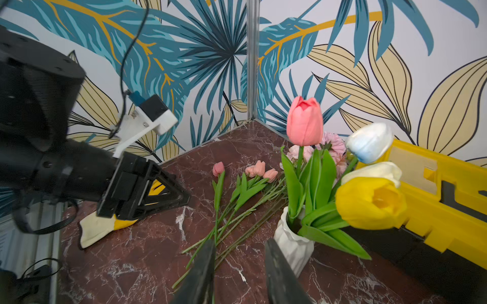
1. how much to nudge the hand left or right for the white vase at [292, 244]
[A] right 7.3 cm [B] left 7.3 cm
A
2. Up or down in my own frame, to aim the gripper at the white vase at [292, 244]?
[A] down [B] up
A
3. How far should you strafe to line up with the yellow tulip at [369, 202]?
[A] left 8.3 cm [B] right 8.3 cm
B
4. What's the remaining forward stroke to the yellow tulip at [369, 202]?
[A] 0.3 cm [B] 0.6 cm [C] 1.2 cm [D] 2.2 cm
D
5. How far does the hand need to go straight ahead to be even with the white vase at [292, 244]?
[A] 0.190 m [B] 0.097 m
B
